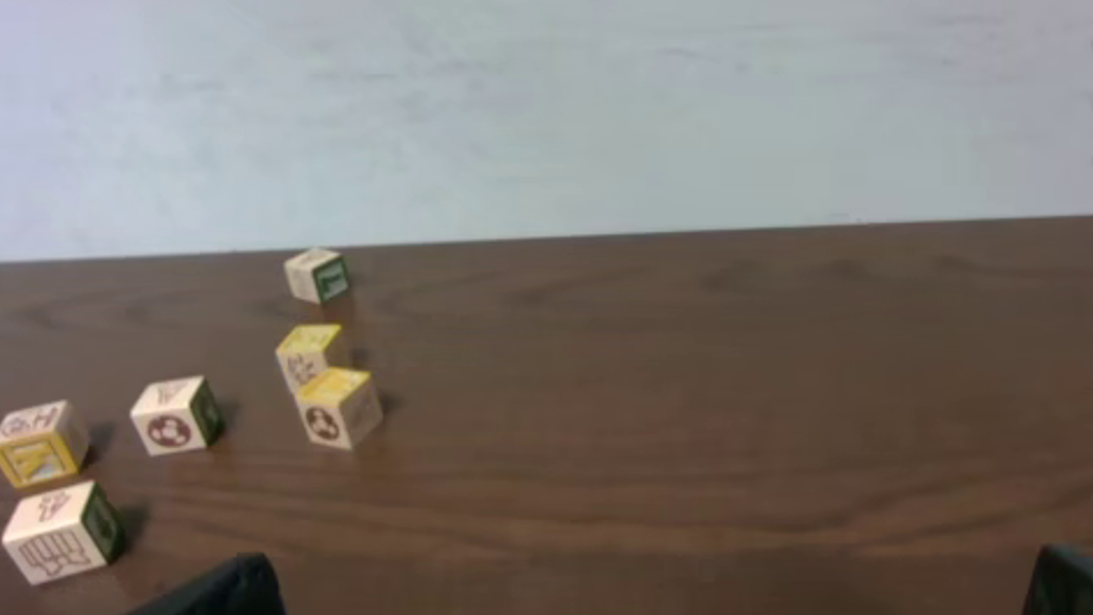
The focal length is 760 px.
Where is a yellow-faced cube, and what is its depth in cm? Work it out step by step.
Position in the image: (337, 398)
Edges: (327, 370), (352, 445)
Apparent size = sqrt((352 - 327)^2 + (445 - 370)^2) = 79 px
Actual size ≈ 4.3 cm
Depth = focal length * actual size / apparent size = 760 * 4.3 / 79 = 41.4 cm
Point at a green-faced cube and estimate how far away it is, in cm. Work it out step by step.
Position in the image: (316, 275)
Edges: (290, 286), (344, 265)
Apparent size = sqrt((344 - 290)^2 + (286 - 265)^2) = 58 px
Actual size ≈ 4.0 cm
Depth = focal length * actual size / apparent size = 760 * 4.0 / 58 = 52.4 cm
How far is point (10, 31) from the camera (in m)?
0.56
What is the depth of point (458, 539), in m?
0.34
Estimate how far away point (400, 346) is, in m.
0.49
